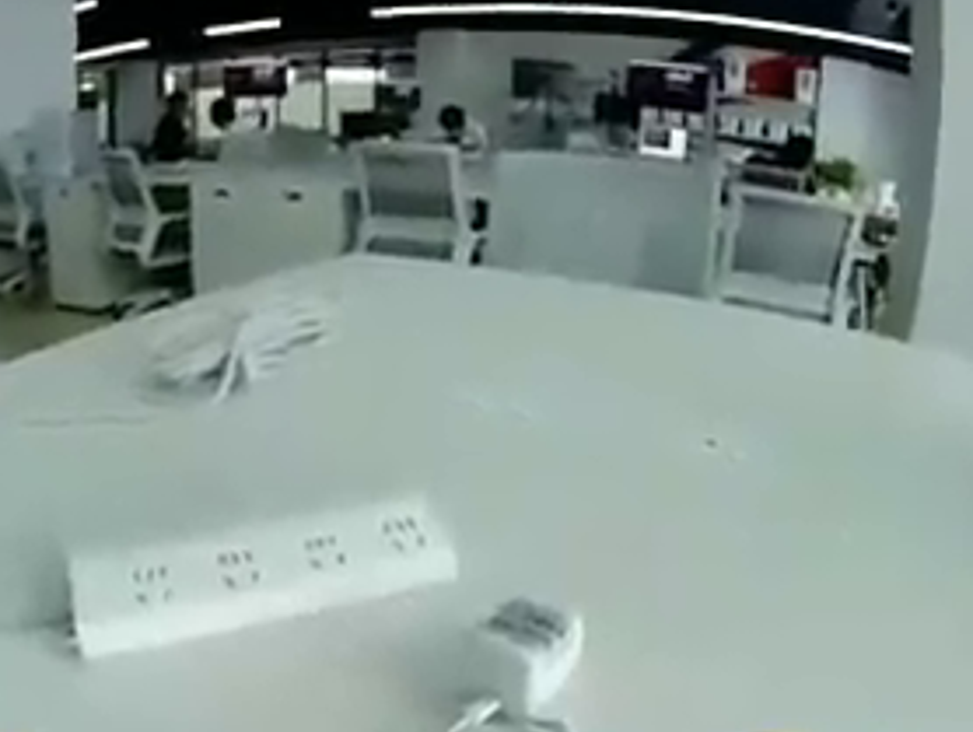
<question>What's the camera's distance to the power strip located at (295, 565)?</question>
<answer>36.7 cm</answer>
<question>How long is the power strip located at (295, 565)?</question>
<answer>19.8 cm</answer>
